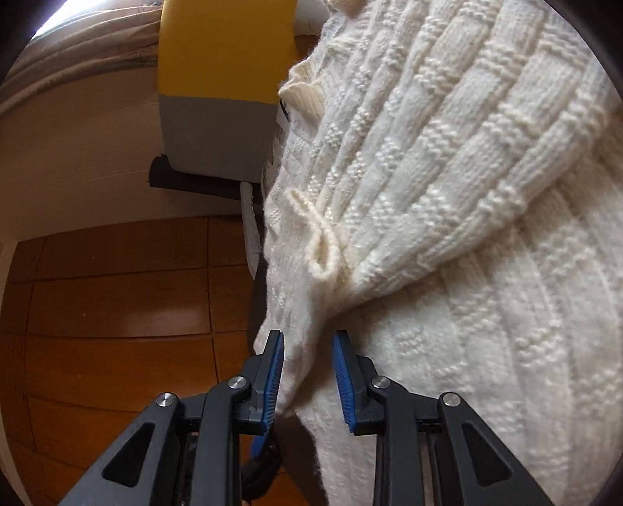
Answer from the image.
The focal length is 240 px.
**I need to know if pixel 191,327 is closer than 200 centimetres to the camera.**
Yes

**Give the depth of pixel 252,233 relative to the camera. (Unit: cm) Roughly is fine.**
Estimated at 84 centimetres.

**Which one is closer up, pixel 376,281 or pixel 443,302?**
The nearer one is pixel 443,302.

